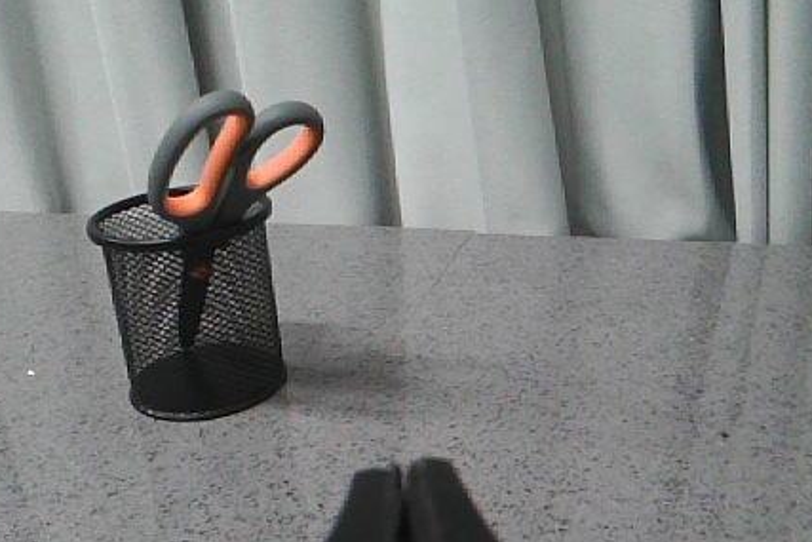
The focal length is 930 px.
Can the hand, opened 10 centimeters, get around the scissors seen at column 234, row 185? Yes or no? yes
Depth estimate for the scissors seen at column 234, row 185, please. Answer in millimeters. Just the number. 416
